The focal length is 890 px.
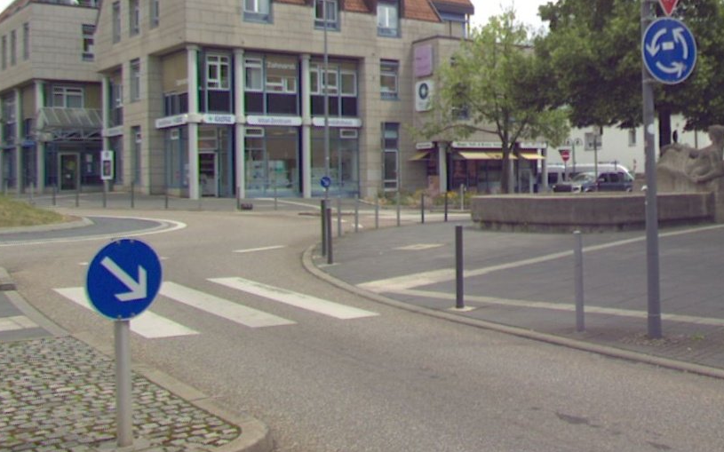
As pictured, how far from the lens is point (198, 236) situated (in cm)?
2538

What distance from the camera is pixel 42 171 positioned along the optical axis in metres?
56.8

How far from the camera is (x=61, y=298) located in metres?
12.3

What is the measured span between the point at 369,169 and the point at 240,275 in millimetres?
32693

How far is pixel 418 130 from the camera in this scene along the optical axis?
4849cm

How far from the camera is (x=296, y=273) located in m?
15.2

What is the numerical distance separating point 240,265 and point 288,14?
2989 centimetres

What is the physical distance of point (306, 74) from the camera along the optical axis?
45.7m

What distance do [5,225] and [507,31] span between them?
26.3 metres

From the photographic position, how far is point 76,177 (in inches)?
2283

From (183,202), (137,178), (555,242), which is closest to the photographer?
(555,242)

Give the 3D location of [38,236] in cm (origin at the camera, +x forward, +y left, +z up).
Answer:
(2377, 775, -17)

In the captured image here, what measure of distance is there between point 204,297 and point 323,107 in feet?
115

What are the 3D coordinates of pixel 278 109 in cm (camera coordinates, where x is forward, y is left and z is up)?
(4559, 406, 567)

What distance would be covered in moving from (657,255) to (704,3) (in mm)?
13692

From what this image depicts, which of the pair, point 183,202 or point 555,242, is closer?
point 555,242

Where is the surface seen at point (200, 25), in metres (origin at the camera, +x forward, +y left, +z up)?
(42.50, 7.33, 9.07)

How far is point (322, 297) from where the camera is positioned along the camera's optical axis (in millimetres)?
11935

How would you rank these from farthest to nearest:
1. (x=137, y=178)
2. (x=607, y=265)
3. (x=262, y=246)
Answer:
(x=137, y=178), (x=262, y=246), (x=607, y=265)

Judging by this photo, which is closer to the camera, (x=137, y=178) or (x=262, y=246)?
(x=262, y=246)

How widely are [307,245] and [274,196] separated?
16563 mm

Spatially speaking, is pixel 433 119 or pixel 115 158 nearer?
pixel 433 119

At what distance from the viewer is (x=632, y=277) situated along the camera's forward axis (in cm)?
1192
